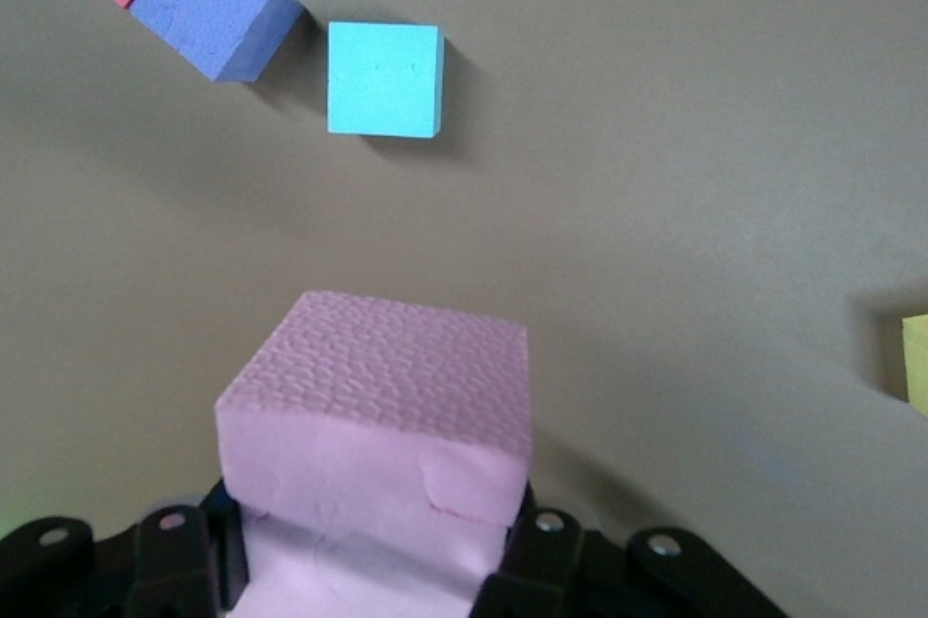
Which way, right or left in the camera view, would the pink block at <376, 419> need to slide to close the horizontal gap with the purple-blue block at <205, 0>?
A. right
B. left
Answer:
B
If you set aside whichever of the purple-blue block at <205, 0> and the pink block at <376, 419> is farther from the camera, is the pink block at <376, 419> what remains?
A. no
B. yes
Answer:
B
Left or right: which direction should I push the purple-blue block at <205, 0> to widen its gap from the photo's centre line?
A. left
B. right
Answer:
A
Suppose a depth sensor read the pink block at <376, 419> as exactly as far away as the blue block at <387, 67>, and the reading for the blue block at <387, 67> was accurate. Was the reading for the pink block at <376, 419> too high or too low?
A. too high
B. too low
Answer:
A
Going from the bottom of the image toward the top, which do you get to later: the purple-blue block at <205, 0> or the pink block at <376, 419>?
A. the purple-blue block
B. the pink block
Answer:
A
